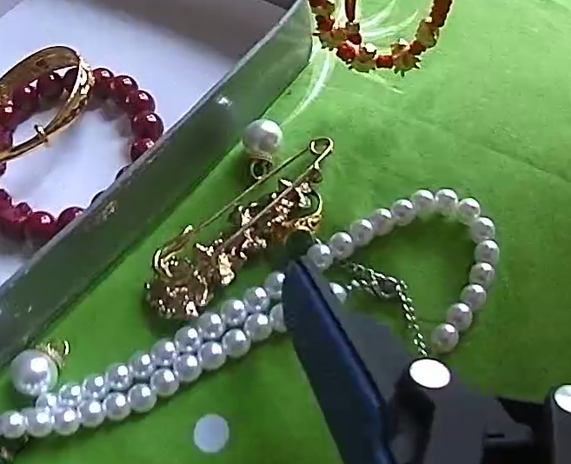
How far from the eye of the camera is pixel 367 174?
0.574 ft

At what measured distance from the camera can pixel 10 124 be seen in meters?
0.191

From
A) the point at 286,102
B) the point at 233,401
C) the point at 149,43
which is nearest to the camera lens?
the point at 233,401

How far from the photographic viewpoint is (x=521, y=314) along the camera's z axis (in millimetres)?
146

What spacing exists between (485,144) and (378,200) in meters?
0.045

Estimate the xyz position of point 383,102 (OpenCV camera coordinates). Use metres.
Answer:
(0.037, -0.045, 0.190)

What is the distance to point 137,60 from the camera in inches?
8.33

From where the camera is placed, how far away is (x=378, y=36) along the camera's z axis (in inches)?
8.21

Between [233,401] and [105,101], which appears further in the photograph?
[105,101]

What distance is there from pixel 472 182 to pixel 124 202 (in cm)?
11.1

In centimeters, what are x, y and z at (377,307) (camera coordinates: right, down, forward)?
(2.7, 2.2, 15.1)

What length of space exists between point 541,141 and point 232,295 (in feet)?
0.392

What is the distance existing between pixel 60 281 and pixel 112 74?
9.3 cm

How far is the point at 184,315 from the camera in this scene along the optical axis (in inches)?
5.87

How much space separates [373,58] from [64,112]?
0.106 m

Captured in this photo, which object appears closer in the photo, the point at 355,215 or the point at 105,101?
the point at 355,215

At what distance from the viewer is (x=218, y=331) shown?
14.7 centimetres

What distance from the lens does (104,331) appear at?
0.498 feet

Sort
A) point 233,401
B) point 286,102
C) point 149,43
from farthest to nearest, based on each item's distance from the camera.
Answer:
point 149,43
point 286,102
point 233,401

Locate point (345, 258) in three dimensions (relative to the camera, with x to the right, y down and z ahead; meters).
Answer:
(0.018, 0.008, 0.159)

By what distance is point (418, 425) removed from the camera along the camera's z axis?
3.08 inches

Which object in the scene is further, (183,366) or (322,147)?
(322,147)

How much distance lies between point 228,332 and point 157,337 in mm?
21
